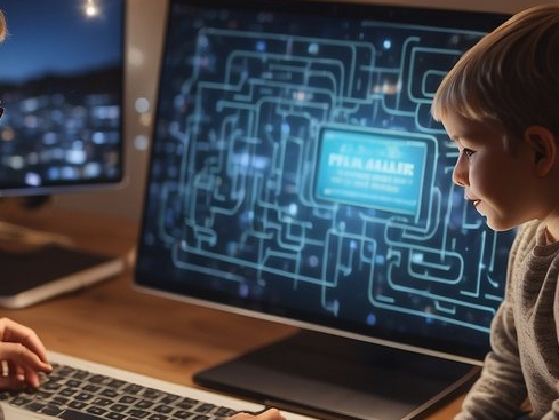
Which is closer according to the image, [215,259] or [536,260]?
[536,260]

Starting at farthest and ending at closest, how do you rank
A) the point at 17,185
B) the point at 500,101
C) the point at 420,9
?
1. the point at 17,185
2. the point at 420,9
3. the point at 500,101

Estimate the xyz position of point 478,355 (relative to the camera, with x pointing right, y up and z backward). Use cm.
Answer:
(22, -16, -143)

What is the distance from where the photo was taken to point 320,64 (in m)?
1.50

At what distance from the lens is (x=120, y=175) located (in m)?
1.84

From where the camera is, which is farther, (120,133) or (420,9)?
(120,133)

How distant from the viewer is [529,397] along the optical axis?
122 cm

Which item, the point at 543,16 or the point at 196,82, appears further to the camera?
the point at 196,82

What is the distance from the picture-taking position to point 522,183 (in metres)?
1.13

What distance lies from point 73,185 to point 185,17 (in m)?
0.36

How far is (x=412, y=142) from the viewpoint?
1.46 m

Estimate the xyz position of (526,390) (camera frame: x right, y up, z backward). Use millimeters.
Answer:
(245, -182, -1273)

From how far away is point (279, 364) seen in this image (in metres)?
1.52

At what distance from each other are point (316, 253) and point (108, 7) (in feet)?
1.77

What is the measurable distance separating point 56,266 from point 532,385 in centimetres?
84

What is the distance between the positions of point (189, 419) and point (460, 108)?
438 mm

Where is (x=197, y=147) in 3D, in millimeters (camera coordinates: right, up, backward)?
(-106, 81, -1580)

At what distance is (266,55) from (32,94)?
0.41 meters

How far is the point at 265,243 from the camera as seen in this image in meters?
1.54

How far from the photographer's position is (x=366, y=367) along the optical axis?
1526mm

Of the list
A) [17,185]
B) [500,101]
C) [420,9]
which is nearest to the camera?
[500,101]

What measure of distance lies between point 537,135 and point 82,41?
86 centimetres

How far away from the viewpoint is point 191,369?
1500 millimetres
